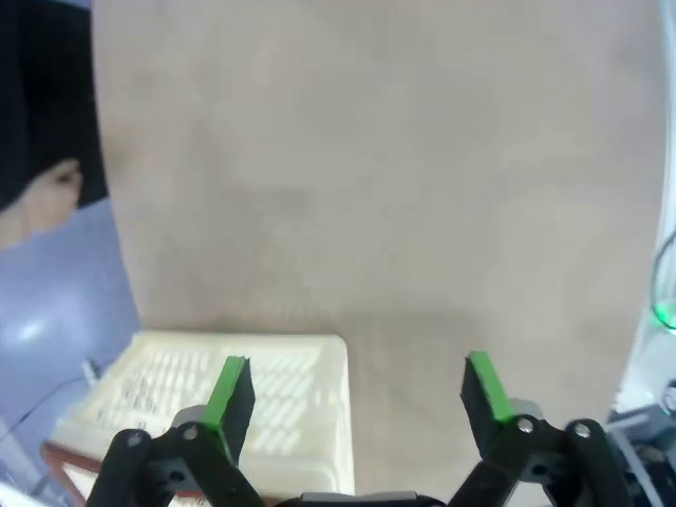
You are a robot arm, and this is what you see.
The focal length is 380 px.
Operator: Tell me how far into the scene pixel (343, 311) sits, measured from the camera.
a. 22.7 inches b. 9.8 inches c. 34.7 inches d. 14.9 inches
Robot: d.
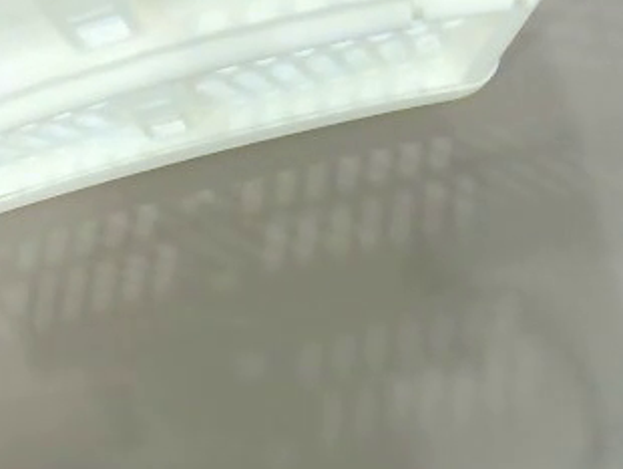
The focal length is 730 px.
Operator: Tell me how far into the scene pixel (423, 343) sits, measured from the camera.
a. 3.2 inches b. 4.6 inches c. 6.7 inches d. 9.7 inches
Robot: d.
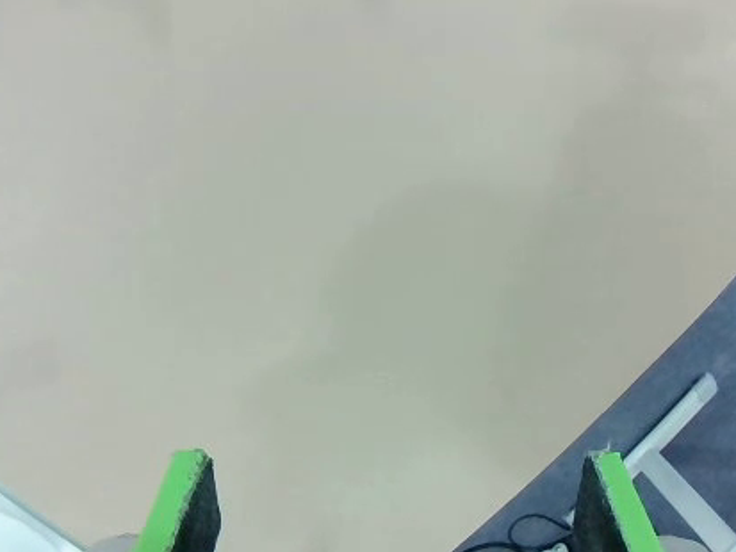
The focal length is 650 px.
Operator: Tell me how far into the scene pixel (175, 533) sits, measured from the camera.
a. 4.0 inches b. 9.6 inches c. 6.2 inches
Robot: a.
